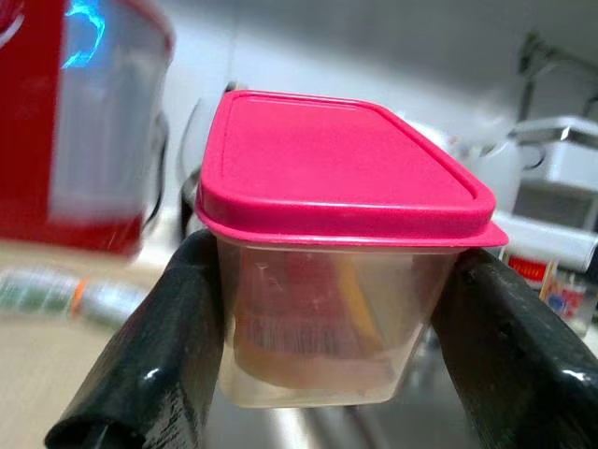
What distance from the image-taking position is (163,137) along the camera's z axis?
562 mm

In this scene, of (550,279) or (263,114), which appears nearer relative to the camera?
(263,114)

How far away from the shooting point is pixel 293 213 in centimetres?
6.6

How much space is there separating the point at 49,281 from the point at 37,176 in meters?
0.14

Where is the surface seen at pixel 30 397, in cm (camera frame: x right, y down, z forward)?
(-13.5, 9.0, 19.0)

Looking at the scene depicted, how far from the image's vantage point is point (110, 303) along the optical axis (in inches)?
10.65

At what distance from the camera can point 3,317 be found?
0.847 ft

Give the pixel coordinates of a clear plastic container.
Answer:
[318, 319]

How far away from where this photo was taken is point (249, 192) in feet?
0.22

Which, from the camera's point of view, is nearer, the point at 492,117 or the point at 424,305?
the point at 424,305

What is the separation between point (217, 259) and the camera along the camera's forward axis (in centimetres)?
8.1

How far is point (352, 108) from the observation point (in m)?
0.14

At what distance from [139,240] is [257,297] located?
17.39 inches

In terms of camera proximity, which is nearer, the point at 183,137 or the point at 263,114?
the point at 263,114

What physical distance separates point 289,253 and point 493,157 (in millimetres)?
563

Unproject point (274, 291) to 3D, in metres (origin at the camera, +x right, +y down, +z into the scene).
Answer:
(-0.005, 0.015, 0.078)

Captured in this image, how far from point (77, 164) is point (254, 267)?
37.0 cm

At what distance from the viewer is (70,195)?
0.37 m
